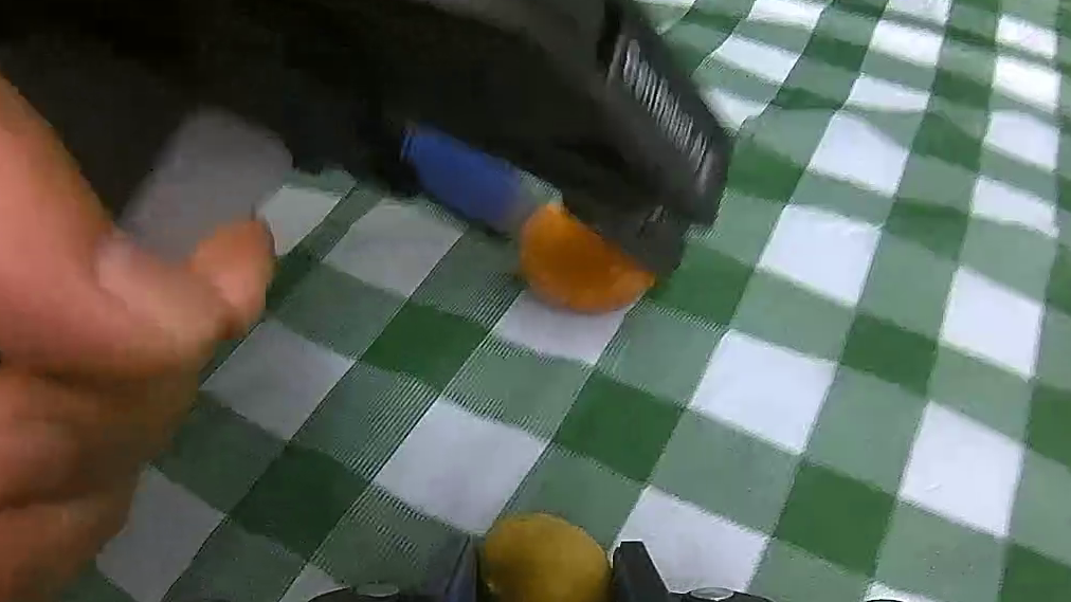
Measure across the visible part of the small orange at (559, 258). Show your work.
Physical size ≈ 3.6 cm
Edges: (521, 230), (623, 306)
Size in pixels = √((623 − 521)² + (306 − 230)²) = 127 px
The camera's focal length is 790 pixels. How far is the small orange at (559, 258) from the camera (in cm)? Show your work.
Distance from the camera = focal length × physical size / size in pixels = 790 × 3.6 / 127 = 22.4 cm
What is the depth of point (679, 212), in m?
0.139
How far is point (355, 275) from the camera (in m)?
0.244
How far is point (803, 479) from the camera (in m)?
0.198
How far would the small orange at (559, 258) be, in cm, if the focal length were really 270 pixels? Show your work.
Distance from the camera = focal length × physical size / size in pixels = 270 × 3.6 / 127 = 7.7 cm
